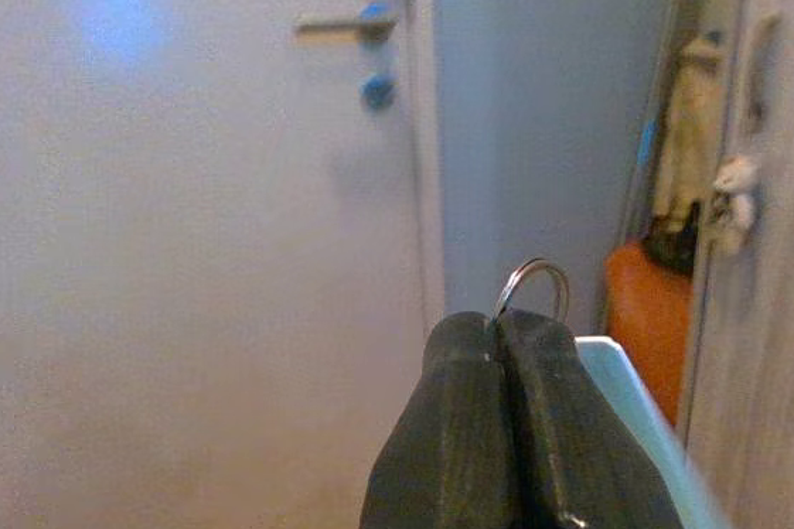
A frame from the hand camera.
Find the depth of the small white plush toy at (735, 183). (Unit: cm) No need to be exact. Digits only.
66
